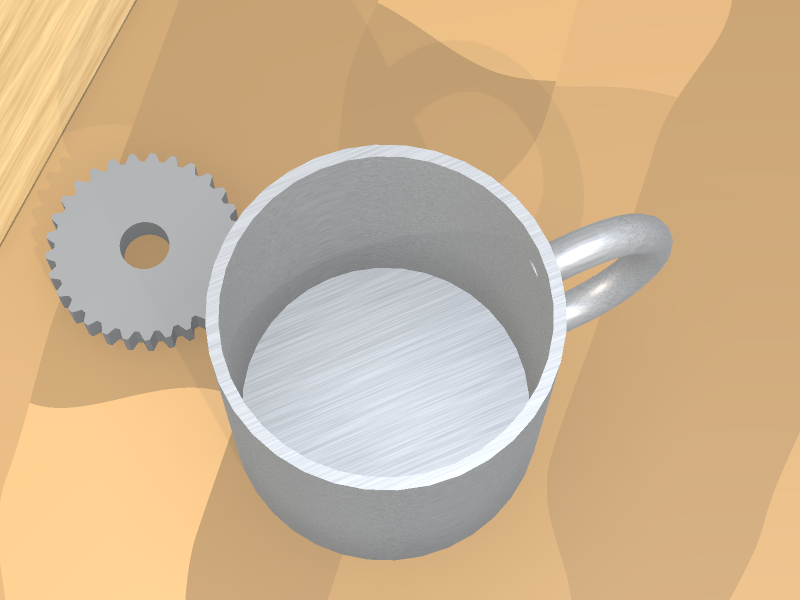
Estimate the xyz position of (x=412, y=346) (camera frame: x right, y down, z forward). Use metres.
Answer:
(0.003, 0.013, 0.568)

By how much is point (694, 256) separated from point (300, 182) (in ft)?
0.449

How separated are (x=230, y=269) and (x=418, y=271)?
9.4cm

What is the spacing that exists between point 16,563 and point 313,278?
109mm

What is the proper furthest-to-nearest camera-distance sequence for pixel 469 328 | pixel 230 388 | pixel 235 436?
pixel 469 328 > pixel 235 436 > pixel 230 388

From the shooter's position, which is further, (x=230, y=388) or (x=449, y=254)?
(x=449, y=254)

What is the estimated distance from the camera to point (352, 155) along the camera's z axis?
0.494 meters

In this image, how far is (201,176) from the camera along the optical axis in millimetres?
575

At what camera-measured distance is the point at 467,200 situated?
50.7 cm

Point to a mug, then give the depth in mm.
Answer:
(401, 342), 568 mm

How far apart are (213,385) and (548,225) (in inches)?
4.06

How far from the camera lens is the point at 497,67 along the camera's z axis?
0.597m

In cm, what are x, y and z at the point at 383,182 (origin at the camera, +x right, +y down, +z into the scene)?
(-0.4, -2.9, 51.1)

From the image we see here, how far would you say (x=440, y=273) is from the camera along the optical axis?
57.0 centimetres

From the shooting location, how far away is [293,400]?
563 mm

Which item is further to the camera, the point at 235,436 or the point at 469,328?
the point at 469,328

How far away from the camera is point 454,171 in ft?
1.620

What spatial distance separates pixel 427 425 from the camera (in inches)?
22.11
